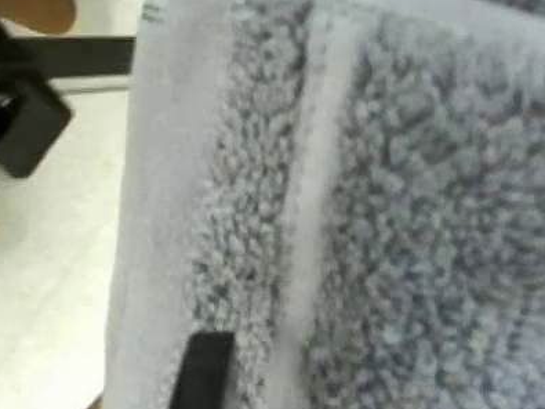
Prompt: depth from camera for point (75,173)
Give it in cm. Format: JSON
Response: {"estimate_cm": 115.3}

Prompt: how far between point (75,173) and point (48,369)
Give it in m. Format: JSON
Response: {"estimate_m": 0.247}

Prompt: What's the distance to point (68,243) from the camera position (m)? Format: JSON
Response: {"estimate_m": 1.173}

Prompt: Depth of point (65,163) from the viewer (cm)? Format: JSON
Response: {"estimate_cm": 115.9}

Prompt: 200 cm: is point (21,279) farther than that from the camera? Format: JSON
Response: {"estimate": false}

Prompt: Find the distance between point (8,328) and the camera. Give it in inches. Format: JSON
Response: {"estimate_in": 49.2}

